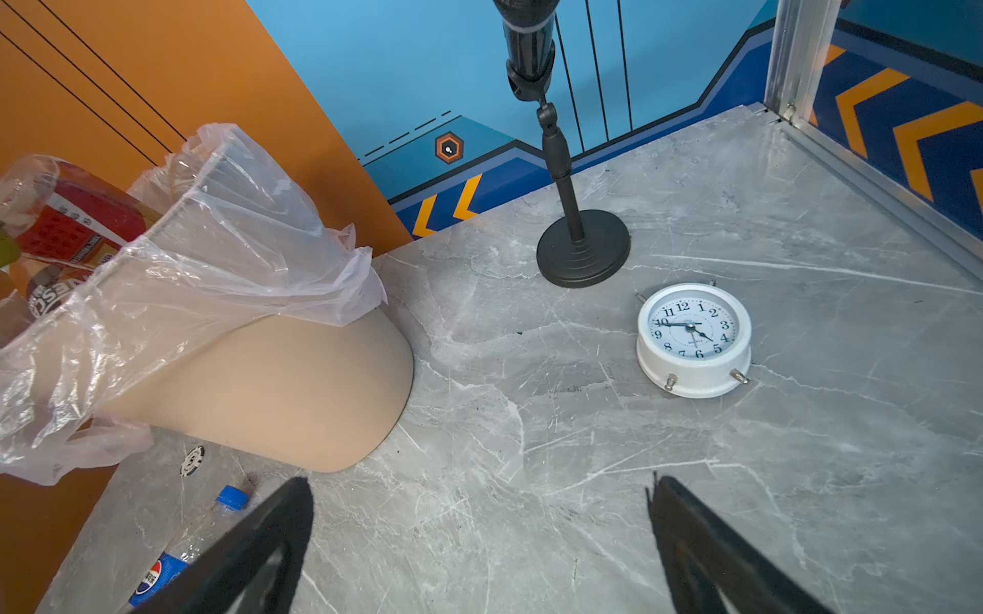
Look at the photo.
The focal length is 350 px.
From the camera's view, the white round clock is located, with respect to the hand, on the right.
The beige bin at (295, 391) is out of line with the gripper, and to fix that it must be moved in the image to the right.
